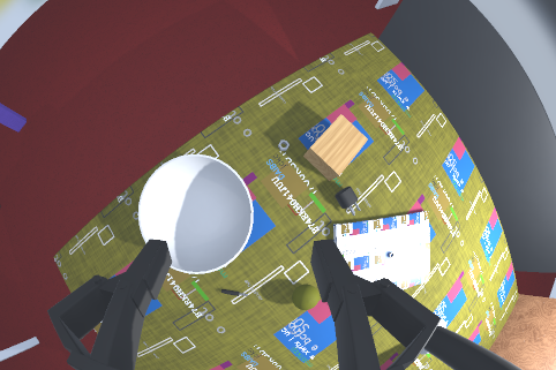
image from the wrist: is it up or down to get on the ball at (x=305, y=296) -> Down.
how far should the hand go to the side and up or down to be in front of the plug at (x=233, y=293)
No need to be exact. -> 0.03 meters to the left, 0.21 meters down.
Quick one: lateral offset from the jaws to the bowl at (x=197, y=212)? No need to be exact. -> 0.08 meters to the left.
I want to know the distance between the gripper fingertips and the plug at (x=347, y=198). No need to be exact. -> 0.27 meters.
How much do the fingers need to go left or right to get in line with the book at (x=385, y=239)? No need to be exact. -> 0.24 meters to the right.
